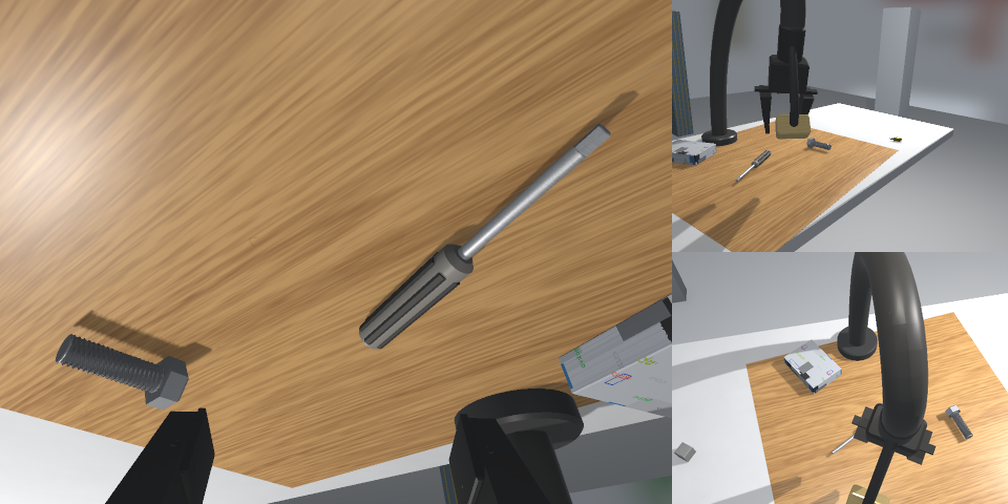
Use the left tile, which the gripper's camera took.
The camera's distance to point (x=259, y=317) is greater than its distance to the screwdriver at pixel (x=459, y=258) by 0.049 m.
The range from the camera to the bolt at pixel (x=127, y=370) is 0.249 m.
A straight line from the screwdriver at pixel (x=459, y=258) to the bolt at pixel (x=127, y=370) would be 0.183 m long.
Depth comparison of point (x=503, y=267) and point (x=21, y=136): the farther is point (x=503, y=267).
